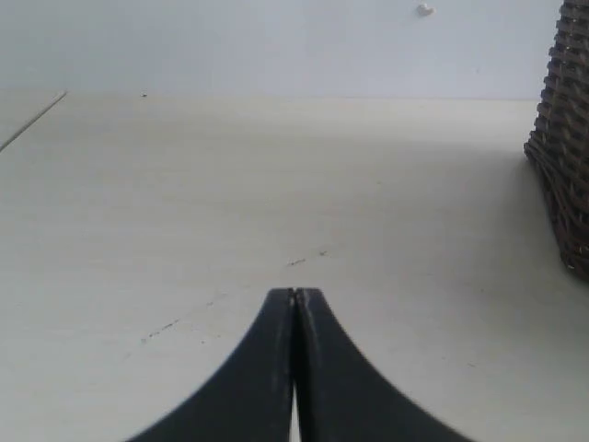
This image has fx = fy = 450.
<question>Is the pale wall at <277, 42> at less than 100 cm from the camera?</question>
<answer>Yes</answer>
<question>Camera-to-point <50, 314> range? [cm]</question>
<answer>The distance between the lens and point <50, 314> is 33.5 cm.</answer>
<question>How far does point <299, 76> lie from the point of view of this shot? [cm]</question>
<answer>The distance from the camera to point <299, 76> is 65.6 cm.</answer>
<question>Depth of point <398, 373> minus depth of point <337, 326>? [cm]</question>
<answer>Relative to the camera, point <398, 373> is deeper than point <337, 326> by 19.8 cm.</answer>
